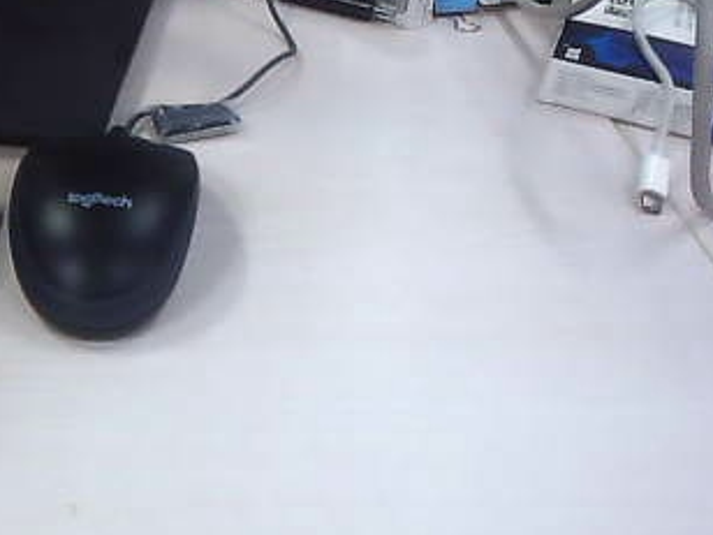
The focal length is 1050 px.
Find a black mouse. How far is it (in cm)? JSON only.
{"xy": [100, 204], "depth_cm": 32.7}
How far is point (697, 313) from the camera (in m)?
0.364
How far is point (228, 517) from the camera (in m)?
0.273
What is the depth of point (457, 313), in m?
0.353
